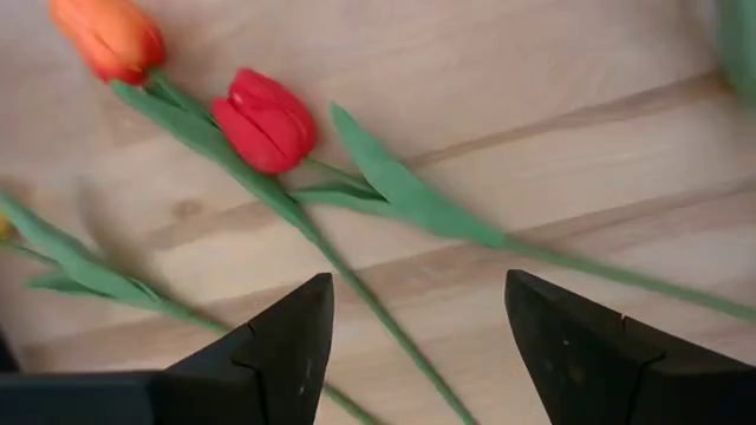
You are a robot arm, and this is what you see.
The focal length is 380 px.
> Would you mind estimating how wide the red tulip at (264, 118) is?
~4.6 cm
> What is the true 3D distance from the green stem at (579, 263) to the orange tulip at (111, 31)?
~23.9 cm
